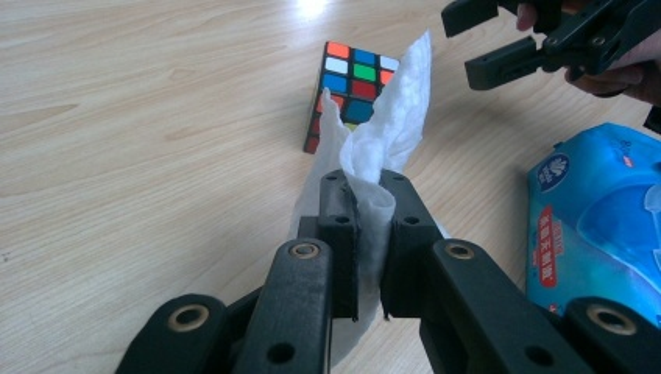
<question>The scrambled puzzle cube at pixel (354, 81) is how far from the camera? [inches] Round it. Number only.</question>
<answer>8</answer>
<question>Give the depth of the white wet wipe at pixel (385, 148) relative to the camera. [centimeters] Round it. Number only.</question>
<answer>10</answer>
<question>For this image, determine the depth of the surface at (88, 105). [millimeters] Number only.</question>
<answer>225</answer>
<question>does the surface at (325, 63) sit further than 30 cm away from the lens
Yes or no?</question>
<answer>No.</answer>
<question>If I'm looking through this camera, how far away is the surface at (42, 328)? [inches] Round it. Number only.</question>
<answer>6</answer>
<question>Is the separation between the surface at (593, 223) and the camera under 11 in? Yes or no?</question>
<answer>Yes.</answer>
